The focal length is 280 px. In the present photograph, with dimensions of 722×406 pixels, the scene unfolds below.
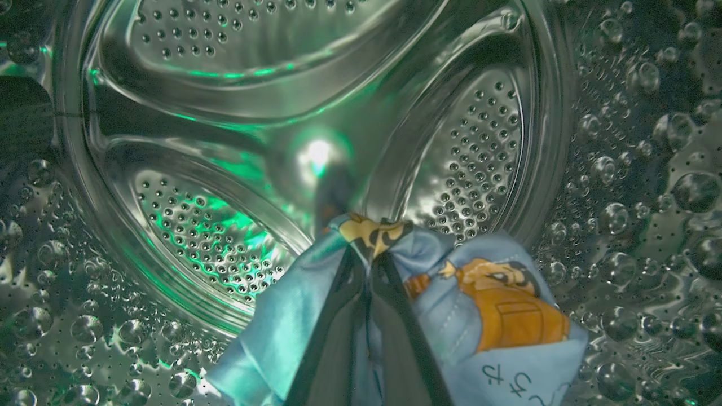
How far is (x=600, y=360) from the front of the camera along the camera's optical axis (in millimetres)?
205

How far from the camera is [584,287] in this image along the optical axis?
0.769ft

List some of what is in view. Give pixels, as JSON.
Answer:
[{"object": "held garment", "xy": [497, 316]}, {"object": "steel drum", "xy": [315, 113]}]

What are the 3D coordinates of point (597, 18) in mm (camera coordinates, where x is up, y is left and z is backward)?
(160, -192, -213)

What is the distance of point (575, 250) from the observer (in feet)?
0.815

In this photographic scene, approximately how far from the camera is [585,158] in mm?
244

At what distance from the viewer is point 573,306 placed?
237 millimetres

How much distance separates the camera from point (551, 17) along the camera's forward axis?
0.770 feet

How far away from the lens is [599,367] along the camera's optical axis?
0.204 metres

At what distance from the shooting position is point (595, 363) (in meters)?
0.208

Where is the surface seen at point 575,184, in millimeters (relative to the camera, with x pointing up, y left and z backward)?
(29, -199, -254)
